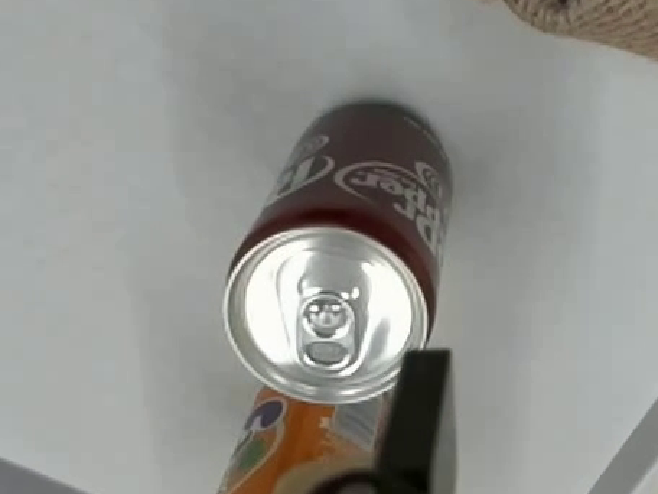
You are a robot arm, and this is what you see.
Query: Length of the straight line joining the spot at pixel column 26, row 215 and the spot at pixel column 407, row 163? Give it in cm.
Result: 15.5
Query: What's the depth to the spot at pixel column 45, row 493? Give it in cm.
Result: 45.1
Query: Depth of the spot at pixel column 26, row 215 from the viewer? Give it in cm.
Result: 40.5
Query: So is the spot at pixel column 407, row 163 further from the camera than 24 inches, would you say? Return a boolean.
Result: false
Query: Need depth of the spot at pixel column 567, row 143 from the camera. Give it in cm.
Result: 36.2
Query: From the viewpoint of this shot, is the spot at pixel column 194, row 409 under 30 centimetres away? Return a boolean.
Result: false
